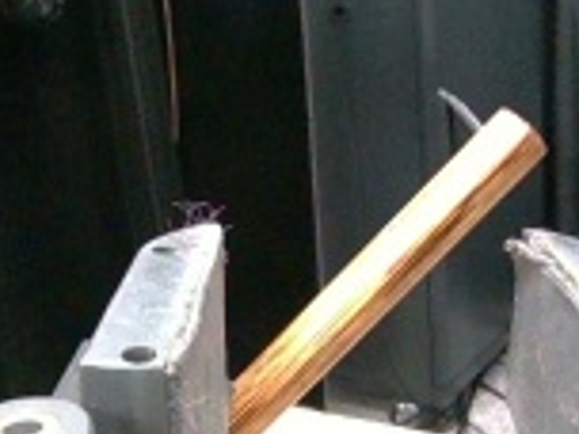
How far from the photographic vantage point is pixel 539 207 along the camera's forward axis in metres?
2.001

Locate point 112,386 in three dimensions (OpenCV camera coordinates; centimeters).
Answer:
(-1.6, 1.5, 7.3)

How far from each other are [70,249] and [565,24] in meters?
1.230

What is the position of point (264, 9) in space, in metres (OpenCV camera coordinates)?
(-0.040, -0.341, 1.394)

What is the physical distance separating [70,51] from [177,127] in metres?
0.234

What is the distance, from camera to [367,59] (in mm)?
1514

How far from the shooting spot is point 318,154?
1.492 meters

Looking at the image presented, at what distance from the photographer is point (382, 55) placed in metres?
1.497

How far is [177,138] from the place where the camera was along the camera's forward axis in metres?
1.521

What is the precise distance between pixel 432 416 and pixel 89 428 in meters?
1.710

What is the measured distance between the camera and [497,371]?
1904 mm

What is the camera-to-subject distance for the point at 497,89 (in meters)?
1.712

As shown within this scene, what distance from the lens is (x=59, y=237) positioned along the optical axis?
138.8 centimetres

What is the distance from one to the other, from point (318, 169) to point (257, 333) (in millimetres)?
364

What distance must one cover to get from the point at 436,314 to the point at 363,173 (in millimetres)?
308

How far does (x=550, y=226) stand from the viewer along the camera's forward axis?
6.841ft

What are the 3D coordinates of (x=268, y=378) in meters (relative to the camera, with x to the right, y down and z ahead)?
(-0.003, 0.023, 0.118)

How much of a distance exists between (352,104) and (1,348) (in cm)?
74.8
